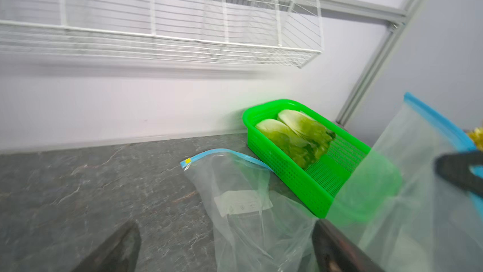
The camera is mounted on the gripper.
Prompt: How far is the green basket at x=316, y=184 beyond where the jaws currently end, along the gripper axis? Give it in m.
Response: 0.237 m

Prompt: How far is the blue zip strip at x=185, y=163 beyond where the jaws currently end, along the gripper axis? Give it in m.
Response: 0.346 m

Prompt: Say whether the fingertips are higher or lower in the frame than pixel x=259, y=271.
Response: higher

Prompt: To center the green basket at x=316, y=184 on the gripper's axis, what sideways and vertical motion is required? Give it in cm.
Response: right 19.2 cm, down 19.5 cm

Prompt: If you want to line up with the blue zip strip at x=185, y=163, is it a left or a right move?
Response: left

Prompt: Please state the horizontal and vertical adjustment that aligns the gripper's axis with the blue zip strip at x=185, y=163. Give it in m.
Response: left 0.099 m, down 0.229 m

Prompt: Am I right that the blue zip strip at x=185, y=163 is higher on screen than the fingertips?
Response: yes

